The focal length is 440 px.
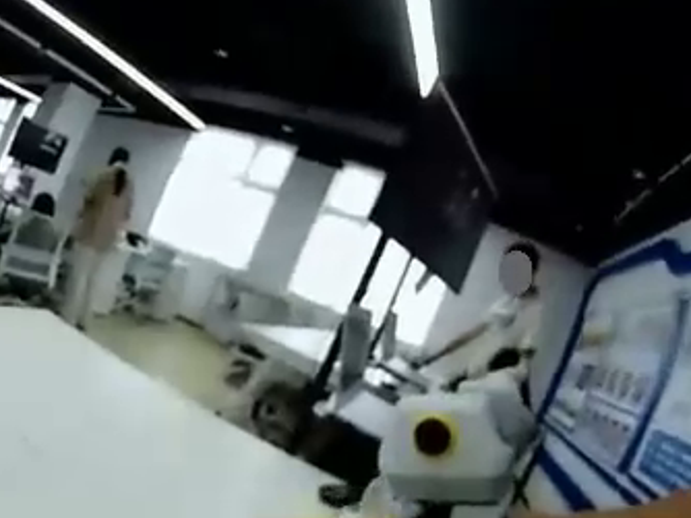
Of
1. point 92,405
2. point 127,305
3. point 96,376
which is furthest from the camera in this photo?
point 127,305

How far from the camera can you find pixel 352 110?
13.685ft

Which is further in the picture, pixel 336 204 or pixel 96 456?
pixel 336 204

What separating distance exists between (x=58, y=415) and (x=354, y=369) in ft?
2.297

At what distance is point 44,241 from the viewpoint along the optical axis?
2542 mm

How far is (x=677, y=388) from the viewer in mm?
1701

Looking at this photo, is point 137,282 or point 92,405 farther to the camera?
point 137,282

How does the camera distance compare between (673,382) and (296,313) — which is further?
(296,313)

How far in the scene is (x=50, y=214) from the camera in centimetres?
248.3

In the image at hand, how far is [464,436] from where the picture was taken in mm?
226

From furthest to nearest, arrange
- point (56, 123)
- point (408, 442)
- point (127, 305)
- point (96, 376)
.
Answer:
point (56, 123) > point (127, 305) > point (96, 376) > point (408, 442)

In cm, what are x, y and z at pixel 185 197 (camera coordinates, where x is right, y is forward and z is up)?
(-190.6, 498.3, 76.4)

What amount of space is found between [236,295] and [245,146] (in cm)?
181.6

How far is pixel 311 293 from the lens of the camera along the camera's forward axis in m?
4.563

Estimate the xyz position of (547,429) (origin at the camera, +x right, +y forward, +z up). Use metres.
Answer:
(1.734, 3.246, -1.407)

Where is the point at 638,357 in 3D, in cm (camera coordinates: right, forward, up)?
(190.0, 232.5, -57.4)

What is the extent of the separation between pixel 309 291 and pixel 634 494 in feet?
11.765

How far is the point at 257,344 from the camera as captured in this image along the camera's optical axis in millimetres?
2270

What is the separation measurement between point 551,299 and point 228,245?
349.5cm

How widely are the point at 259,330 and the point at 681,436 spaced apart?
2269 millimetres

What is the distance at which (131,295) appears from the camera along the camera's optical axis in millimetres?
4063

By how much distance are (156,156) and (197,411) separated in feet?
16.550

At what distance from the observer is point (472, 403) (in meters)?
0.234
